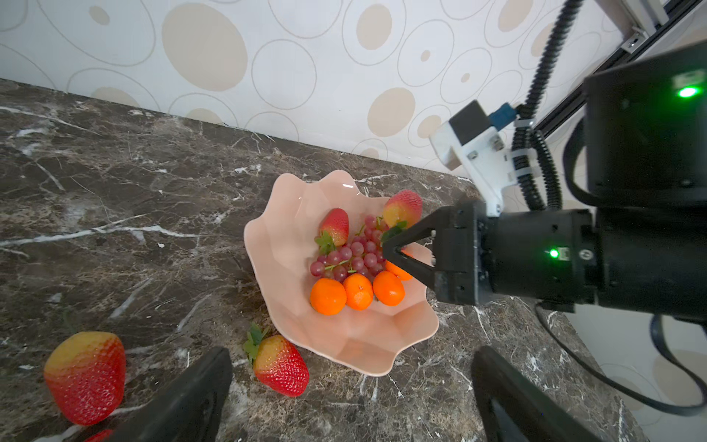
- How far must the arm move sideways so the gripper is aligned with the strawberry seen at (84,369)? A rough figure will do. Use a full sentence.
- Measured sideways from the fingers, the position of the strawberry seen at (84,369) is 7 inches left.
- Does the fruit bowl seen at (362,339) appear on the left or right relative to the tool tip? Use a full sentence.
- Relative to the end effector, the fruit bowl falls on the right.
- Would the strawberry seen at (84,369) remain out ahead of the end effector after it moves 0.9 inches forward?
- yes
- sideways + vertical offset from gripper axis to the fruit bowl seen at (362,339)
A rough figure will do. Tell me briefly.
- It's 1 inch right and 6 inches down.
